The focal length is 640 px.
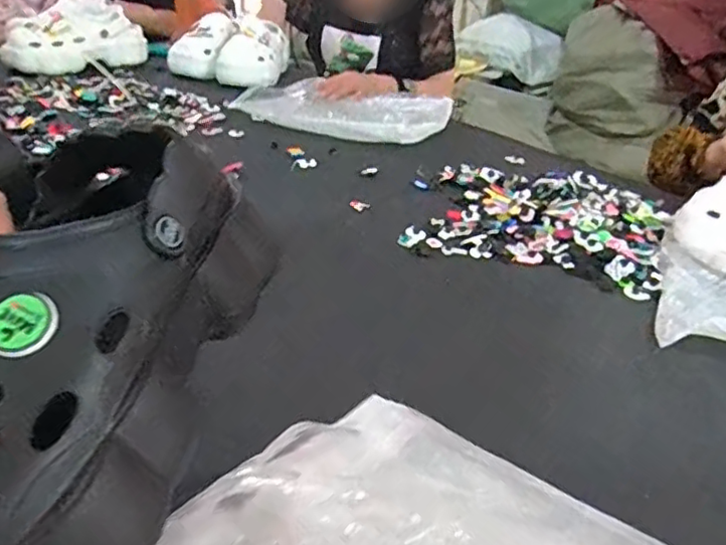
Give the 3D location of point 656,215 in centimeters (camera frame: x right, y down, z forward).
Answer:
(42.2, -8.2, 91.6)

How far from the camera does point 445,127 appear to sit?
1107mm

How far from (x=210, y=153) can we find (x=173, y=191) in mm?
701

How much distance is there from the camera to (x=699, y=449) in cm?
50.1

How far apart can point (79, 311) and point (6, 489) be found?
0.071m

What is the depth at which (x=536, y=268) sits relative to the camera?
2.494 feet

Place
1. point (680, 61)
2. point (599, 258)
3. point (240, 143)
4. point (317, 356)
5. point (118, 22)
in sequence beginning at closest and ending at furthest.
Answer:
1. point (317, 356)
2. point (599, 258)
3. point (240, 143)
4. point (118, 22)
5. point (680, 61)

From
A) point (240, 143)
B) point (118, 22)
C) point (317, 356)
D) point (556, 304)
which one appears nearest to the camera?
point (317, 356)

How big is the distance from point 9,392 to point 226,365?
8.07 inches

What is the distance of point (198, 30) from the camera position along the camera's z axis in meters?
1.330

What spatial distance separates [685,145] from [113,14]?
112.9cm

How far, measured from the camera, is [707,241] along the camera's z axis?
0.757m

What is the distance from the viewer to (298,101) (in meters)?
1.205

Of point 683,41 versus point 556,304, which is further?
point 683,41

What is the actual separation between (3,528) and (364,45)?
142.7 centimetres

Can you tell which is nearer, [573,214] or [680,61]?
[573,214]

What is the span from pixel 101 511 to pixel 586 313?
56.2cm

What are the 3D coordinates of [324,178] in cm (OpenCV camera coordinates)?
(-5.7, -13.9, 93.8)

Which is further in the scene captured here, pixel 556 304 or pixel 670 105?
pixel 670 105

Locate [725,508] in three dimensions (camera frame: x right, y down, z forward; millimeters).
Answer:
(262, 171, 460)

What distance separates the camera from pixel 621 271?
0.753m

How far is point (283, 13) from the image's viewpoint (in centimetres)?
152.7

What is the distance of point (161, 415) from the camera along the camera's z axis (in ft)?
0.891
